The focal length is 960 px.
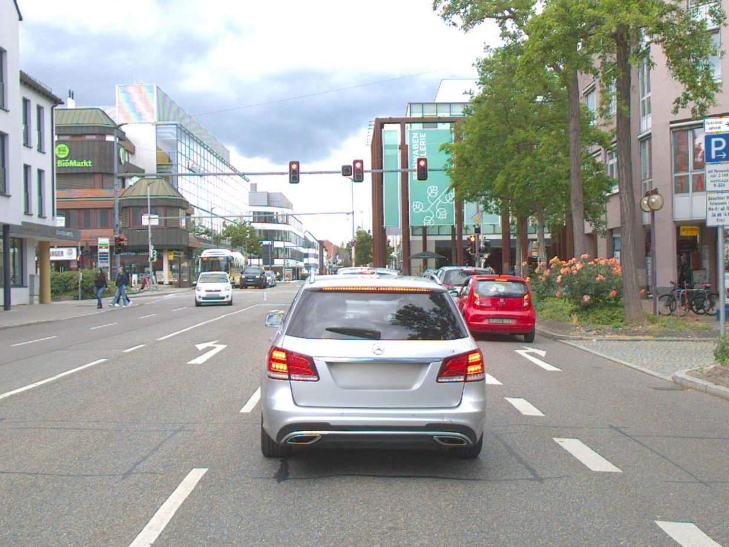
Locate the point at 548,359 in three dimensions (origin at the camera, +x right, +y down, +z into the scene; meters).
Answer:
(3.31, 1.47, 17.11)

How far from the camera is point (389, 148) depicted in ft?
250

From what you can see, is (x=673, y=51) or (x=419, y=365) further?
(x=673, y=51)

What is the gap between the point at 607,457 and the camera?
7.93 metres

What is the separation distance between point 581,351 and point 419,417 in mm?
12909

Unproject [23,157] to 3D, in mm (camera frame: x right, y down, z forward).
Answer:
(-16631, -5407, 46890)

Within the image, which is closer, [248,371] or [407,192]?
[248,371]

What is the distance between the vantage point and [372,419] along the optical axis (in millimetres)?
6905

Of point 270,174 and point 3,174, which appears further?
point 270,174

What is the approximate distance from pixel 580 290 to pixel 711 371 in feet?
39.0

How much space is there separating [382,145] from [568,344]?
56347 mm

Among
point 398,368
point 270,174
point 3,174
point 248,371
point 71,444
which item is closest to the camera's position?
point 398,368

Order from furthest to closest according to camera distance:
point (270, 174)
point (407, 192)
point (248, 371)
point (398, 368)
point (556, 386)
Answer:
1. point (407, 192)
2. point (270, 174)
3. point (248, 371)
4. point (556, 386)
5. point (398, 368)

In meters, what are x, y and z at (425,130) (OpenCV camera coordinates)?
(4.84, -10.86, 76.06)

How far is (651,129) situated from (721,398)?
105 feet

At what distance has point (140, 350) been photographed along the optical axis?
58.1 feet

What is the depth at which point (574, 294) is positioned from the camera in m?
25.8

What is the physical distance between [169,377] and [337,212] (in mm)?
62952

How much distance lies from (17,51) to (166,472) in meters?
35.7

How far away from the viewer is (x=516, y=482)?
7.06 meters

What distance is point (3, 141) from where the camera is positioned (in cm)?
3797

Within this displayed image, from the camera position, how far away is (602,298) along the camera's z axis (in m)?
26.1

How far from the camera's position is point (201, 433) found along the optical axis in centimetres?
899
